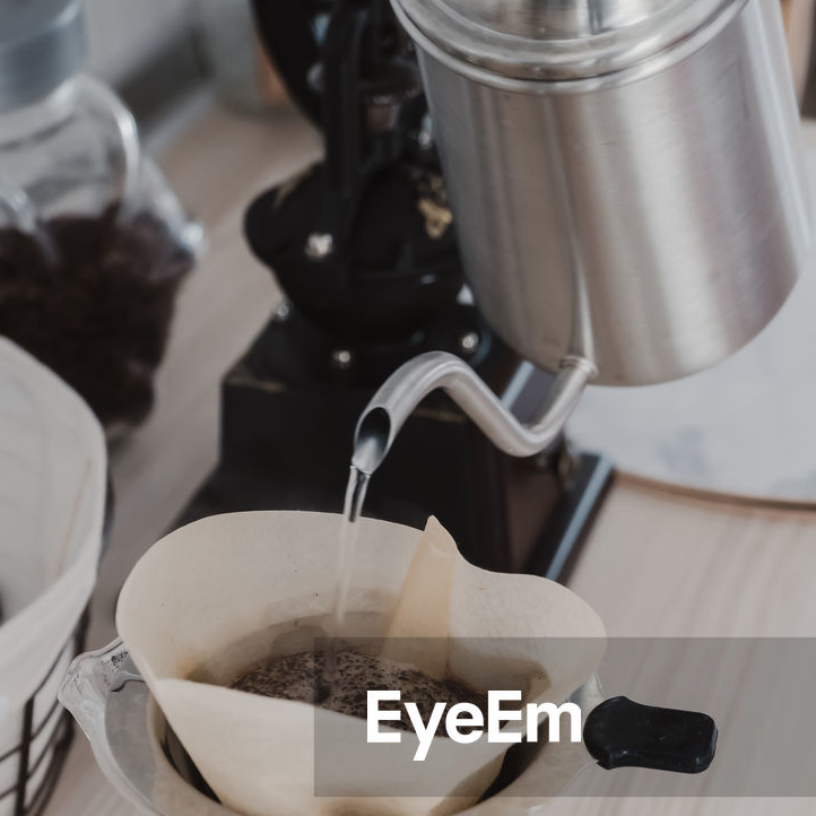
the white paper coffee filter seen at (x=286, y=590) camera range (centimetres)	58.4
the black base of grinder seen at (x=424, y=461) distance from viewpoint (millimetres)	854
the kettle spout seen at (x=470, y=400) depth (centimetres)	68.6
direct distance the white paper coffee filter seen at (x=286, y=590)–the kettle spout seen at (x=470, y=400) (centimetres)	13.1
